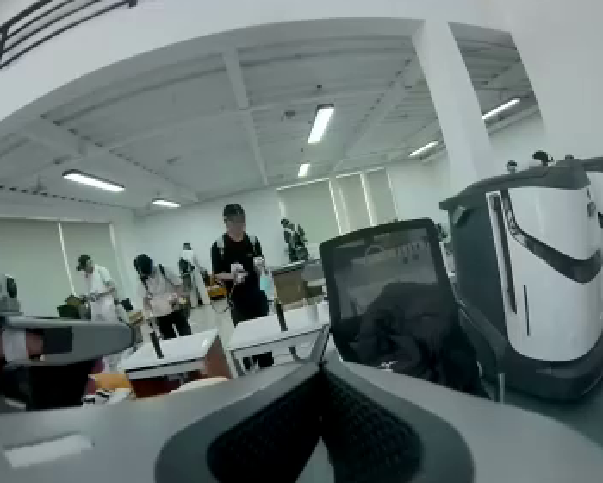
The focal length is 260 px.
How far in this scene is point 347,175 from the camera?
210.65 inches

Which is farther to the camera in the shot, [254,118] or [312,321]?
[254,118]

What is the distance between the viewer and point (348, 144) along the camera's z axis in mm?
4925

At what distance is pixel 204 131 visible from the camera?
3374mm

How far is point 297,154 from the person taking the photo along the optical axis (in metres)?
4.959

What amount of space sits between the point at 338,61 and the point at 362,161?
9.796ft

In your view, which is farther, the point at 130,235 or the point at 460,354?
the point at 130,235

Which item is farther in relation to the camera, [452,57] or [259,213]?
[259,213]

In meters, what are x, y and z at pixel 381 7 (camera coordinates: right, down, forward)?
(0.557, -1.739, 1.489)

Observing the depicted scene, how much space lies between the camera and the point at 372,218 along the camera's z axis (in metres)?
5.392

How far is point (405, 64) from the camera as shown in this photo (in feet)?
8.578

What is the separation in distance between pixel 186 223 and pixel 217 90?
3431mm

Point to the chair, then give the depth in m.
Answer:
(381, 256), 1.069 m

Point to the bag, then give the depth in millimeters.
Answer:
[410, 330], 723 millimeters

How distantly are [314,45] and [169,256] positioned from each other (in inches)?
191.54

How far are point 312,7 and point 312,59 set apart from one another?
0.887 meters

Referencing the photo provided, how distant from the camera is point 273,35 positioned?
1.563m

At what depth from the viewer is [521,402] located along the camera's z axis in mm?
915

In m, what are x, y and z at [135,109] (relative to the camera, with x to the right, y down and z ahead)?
(-1.780, -1.375, 2.376)
